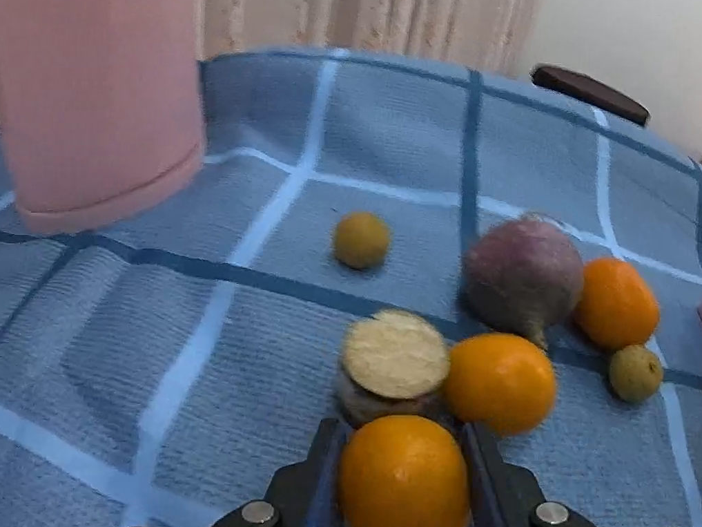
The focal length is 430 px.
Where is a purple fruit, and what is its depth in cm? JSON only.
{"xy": [524, 272], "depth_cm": 15.7}
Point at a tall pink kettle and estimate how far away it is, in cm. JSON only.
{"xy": [113, 16], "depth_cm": 12.3}
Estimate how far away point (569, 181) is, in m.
0.272
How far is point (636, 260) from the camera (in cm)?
25.3
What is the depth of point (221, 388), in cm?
13.8
